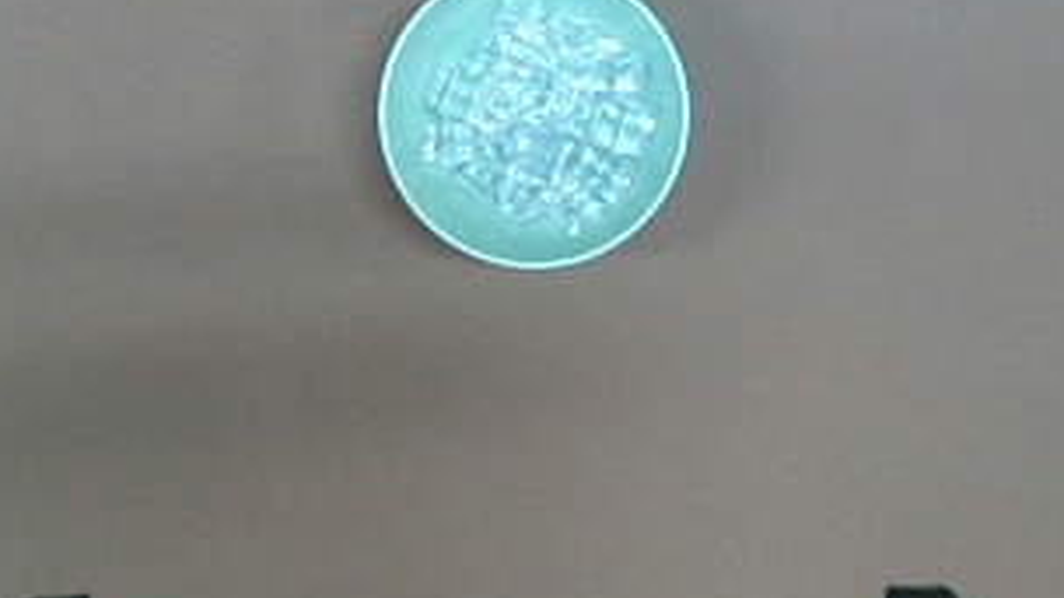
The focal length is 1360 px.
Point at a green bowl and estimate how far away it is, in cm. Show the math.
Pixel: (453, 22)
Opposite edges: (379, 113), (687, 113)
Size in the image = 687 - 379 = 308 px
Physical size ≈ 13.5 cm
Distance from the camera = focal length · physical size / size in the image = 1360 · 13.5 / 308 = 59.6 cm
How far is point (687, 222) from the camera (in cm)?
64.4
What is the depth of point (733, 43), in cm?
63.5
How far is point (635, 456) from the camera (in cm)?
65.8
